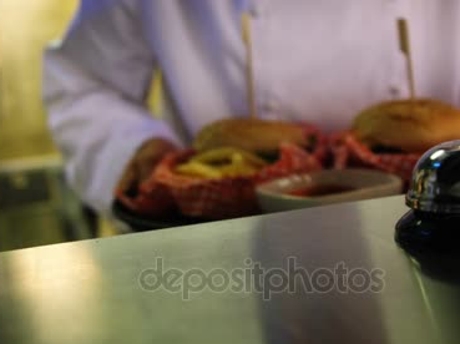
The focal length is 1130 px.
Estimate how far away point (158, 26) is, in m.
1.202
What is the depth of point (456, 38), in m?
1.187
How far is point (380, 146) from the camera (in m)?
0.984
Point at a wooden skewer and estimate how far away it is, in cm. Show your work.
Location: (248, 64)
Endpoints: (244, 13), (253, 117)
Apparent size = √((253 − 244)² + (117 − 13)²) = 104 px
True size ≈ 9.1 cm
Depth = focal length × true size / apparent size = 1130 × 9.1 / 104 = 98.9 cm
